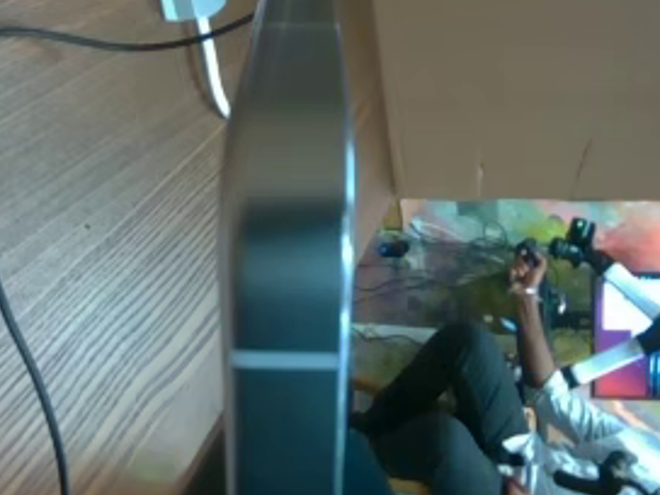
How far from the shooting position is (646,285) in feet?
8.298

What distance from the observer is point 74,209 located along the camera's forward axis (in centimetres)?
44.3

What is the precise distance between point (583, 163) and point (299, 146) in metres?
0.925

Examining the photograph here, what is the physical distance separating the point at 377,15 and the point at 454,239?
6.313 ft

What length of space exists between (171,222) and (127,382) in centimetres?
11.0

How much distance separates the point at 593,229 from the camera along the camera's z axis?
2.577 metres

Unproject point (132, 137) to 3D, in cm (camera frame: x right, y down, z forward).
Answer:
(-12.5, -7.0, 48.7)

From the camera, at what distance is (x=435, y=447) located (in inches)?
69.18

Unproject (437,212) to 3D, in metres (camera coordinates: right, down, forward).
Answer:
(0.373, -0.126, 2.764)

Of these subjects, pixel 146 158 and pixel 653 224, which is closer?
pixel 146 158

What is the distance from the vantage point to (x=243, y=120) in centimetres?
6.1

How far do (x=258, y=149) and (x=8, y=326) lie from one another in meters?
0.380

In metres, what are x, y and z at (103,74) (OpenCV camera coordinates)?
(-0.135, -0.103, 0.456)

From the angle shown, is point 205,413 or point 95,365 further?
point 205,413

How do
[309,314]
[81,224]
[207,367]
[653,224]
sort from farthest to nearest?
[653,224] → [207,367] → [81,224] → [309,314]

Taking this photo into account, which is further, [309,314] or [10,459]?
[10,459]

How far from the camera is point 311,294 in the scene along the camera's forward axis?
5.8 centimetres

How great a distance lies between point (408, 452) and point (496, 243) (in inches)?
43.74

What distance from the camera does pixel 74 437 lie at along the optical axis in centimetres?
45.8

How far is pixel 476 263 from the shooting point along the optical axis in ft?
9.150

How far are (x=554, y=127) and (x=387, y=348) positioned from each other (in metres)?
1.573

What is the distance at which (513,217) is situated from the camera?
8.751 feet

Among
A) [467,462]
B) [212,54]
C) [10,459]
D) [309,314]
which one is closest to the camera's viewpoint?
[309,314]
